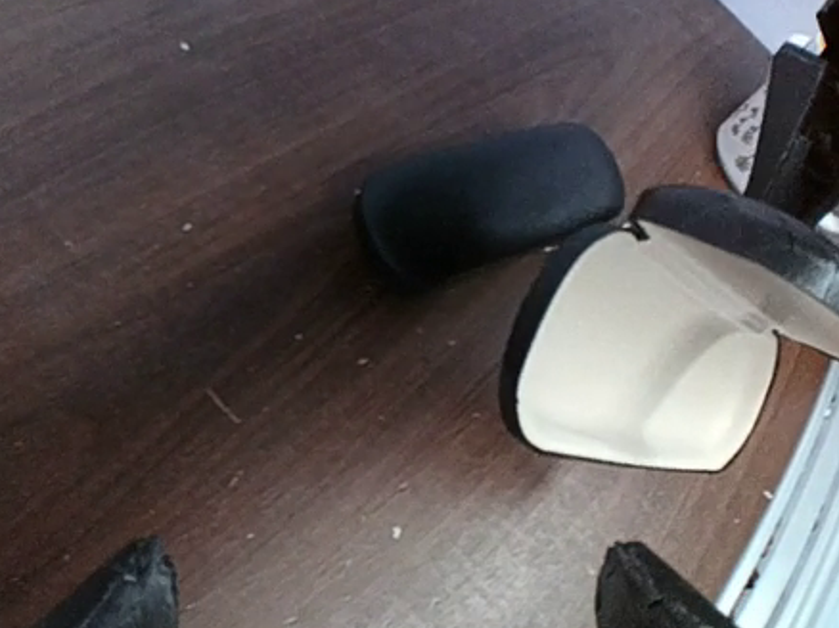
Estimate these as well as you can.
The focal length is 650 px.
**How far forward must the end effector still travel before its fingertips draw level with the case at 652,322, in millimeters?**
85 millimeters

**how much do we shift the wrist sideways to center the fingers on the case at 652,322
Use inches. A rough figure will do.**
right 3 inches

